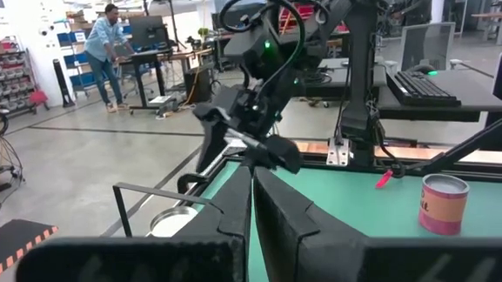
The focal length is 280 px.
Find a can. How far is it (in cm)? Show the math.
Pixel: (445, 191)
Endpoints: (436, 232), (447, 175)
Apparent span = √((447 - 436)² + (232 - 175)²) = 58 px
True span ≈ 10.3 cm
Depth = focal length × true span / apparent span = 280 × 10.3 / 58 = 49.7 cm
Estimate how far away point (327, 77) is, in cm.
111.3
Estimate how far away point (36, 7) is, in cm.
515.3
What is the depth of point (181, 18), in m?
5.47
